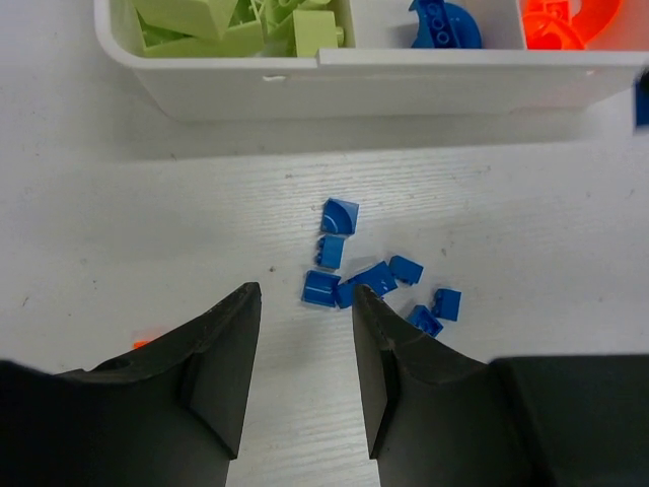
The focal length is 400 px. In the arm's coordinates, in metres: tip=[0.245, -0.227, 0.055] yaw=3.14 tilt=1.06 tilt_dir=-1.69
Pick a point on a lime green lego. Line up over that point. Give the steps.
Lime green lego: at (204, 19)
Where the gripper would land: (296, 298)
Offset right in the picture ≈ -0.041 m
Offset up in the picture ≈ 0.094 m
Picture right, in the arm's axes = (cos(yaw), sin(yaw)) = (cos(3.14), sin(3.14)) = (-1.000, 0.002)
Picture up, in the arm's axes = (-sin(yaw), cos(yaw)) = (-0.002, -1.000)
Move = offset right * picture right + offset up * picture up = -0.041 * (-1.000, 0.002) + 0.094 * (-0.002, -1.000) = (0.041, -0.094) m
Target = tip + move = (0.245, -0.227) + (0.041, -0.094) = (0.286, -0.321) m
Length of the move = sqrt(0.041^2 + (-0.094)^2) = 0.103 m
Lined up before the move (within 0.02 m)? 0.103 >= 0.02, so no
